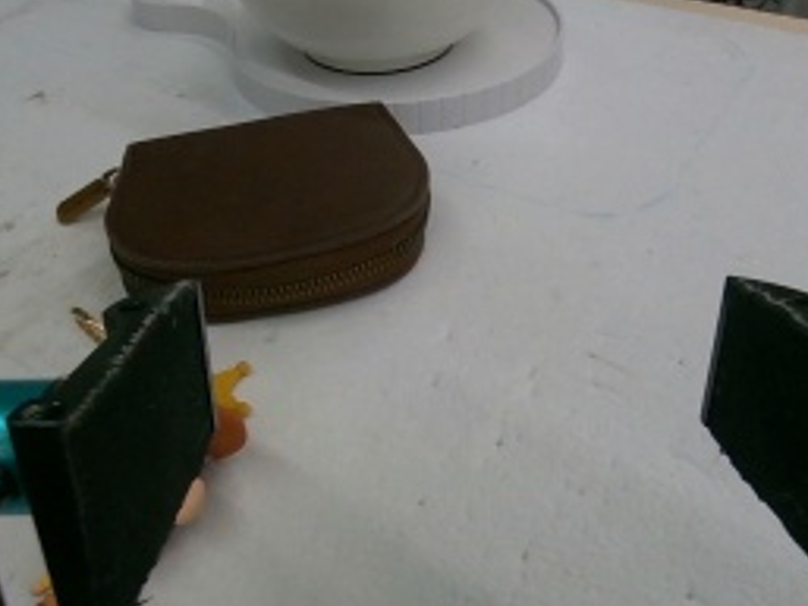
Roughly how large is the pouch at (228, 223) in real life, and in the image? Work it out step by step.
Physical size ~ 10.0 cm
Endpoints: (111, 245), (430, 188)
Apparent size = sqrt((430 - 111)**2 + (245 - 188)**2) = 324 px
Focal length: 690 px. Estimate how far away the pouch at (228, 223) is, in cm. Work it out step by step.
Depth = focal length * physical size / apparent size = 690 * 10.0 / 324 = 21.3 cm
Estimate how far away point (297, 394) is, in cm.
19.9
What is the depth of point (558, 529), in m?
0.17
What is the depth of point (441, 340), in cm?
21.0
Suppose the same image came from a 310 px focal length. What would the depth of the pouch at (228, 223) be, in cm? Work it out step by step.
Depth = focal length * physical size / apparent size = 310 * 10.0 / 324 = 9.6 cm
